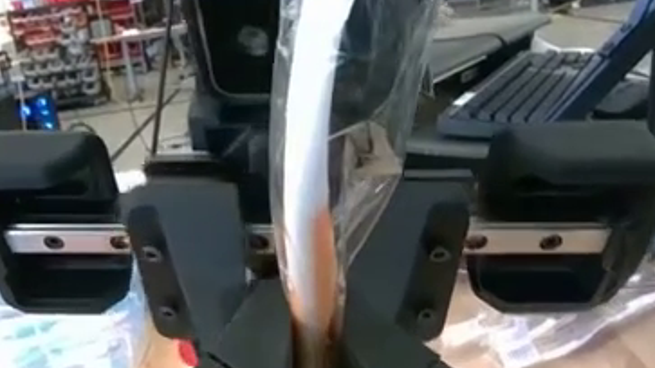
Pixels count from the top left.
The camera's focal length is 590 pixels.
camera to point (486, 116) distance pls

Close to 0.771 metres.

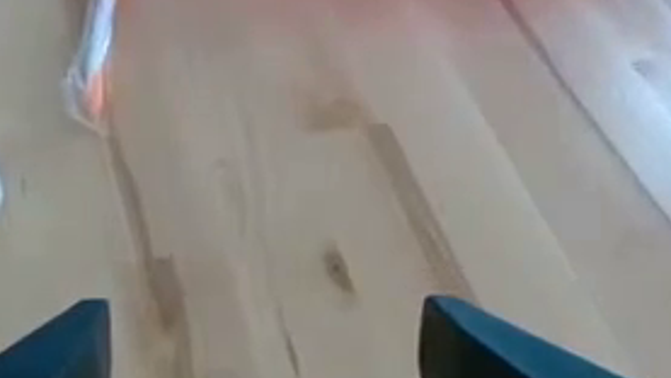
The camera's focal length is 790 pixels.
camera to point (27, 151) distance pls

Close to 0.315 metres.

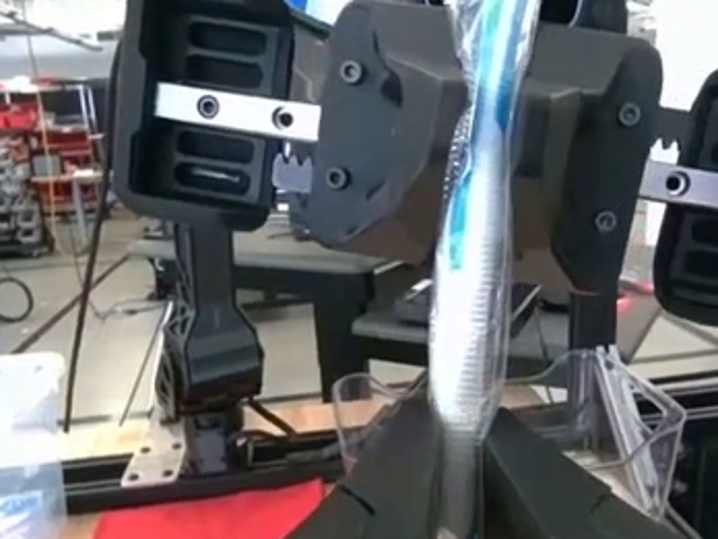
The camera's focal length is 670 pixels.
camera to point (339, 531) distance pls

Close to 0.064 metres.

